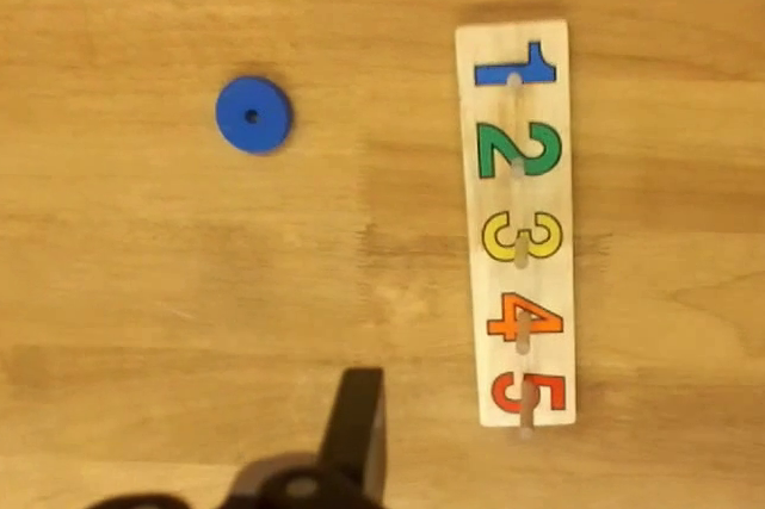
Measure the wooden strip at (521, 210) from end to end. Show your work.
Real span: about 21.9 cm
Edge pixels: (510, 22), (535, 425)
Apparent span = sqrt((535 - 510)^2 + (425 - 22)^2) = 404 px
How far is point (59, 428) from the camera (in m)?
0.53
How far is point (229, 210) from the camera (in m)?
0.47
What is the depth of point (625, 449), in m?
0.50
